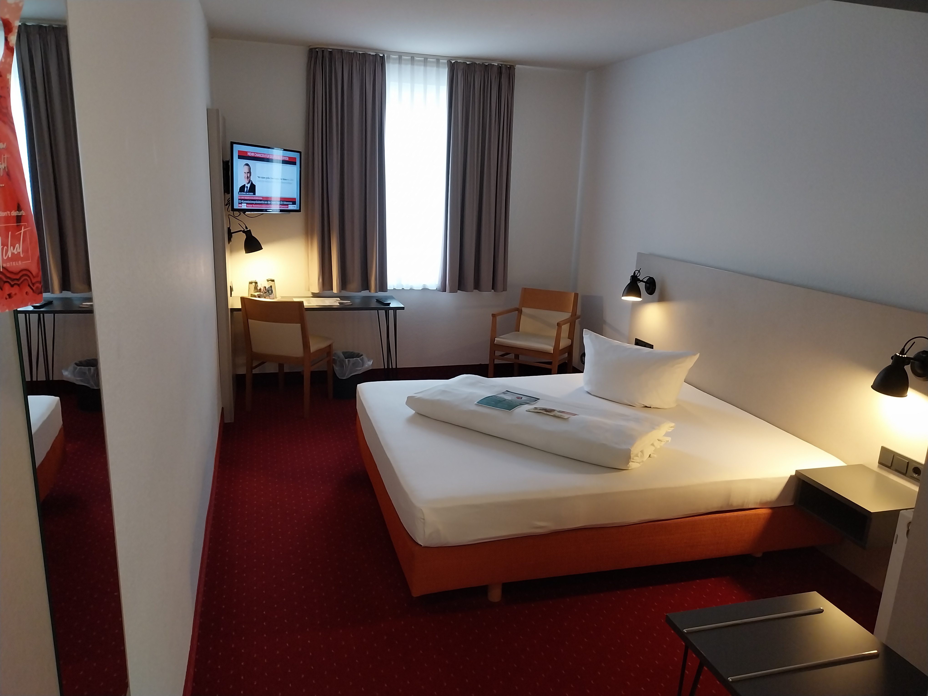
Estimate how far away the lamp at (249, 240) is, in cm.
479.8
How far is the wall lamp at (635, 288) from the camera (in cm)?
465.6
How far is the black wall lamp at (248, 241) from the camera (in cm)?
479.8
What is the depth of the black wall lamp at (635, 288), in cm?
465.6
